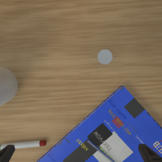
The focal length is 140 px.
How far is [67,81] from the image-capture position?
220 mm

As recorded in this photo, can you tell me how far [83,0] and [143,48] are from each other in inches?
4.65

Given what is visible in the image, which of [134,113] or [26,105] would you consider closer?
[134,113]

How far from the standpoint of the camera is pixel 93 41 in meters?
0.21

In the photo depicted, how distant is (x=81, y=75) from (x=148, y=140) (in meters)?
0.14

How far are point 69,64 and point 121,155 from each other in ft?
0.53

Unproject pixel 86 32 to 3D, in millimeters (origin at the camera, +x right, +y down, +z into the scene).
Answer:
(9, -75, 213)

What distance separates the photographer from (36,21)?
0.712 feet

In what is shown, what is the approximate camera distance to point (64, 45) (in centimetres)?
21.7

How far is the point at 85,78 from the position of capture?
0.22m

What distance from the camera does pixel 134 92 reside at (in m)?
0.21

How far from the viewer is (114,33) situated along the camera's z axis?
8.29 inches

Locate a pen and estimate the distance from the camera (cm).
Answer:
(24,144), 22.2 cm

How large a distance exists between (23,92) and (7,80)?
0.04 meters

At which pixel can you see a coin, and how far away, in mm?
(105, 56), 212 mm

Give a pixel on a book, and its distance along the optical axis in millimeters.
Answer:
[112,137], 209 millimeters

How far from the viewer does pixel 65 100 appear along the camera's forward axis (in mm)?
222

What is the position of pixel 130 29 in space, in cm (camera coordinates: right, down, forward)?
(7.6, -7.9, 20.9)
